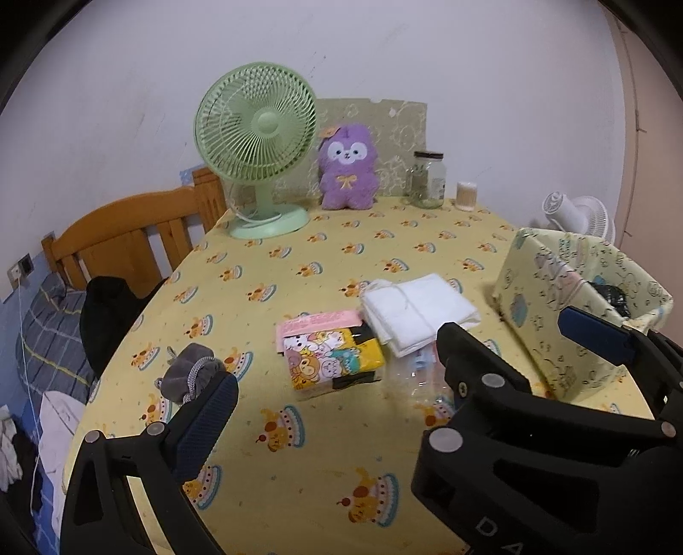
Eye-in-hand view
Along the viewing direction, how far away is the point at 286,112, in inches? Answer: 13.3 inches
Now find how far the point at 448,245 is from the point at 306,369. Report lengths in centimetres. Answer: 33.8 centimetres
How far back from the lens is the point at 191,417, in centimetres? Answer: 7.2 centimetres
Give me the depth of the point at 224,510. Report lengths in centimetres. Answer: 11.4 centimetres
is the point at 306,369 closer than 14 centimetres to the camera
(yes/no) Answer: no
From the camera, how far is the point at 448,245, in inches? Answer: 16.4 inches
